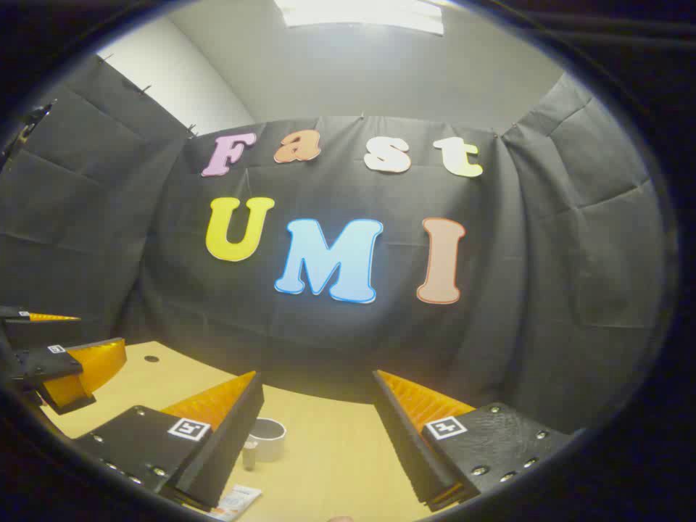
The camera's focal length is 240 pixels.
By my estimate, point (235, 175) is 31.9 inches from the camera.
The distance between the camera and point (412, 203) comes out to 29.6 inches.
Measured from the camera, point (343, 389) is 26.1 inches away.
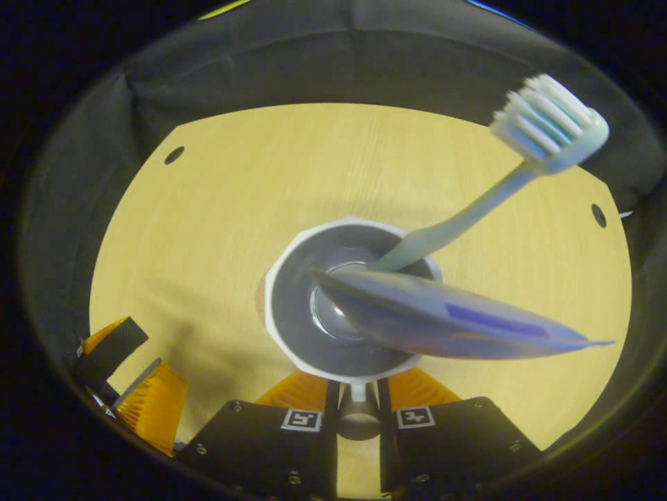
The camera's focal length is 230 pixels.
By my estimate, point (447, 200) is 9.0 inches from the camera.
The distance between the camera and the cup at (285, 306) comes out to 4.1 inches.
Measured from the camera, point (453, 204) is 8.9 inches away.
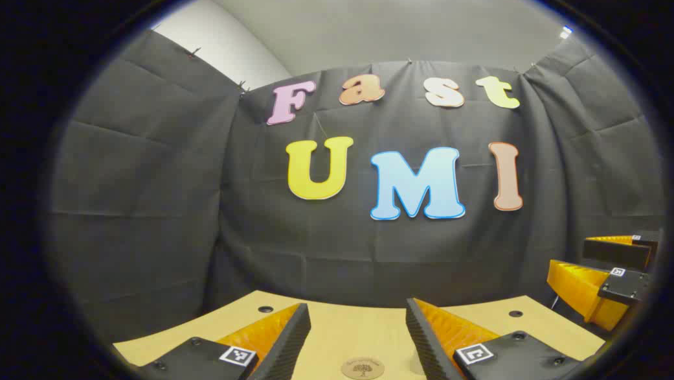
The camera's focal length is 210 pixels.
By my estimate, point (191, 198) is 37.0 inches from the camera.
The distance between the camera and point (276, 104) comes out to 46.2 inches.
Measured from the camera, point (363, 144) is 37.8 inches away.
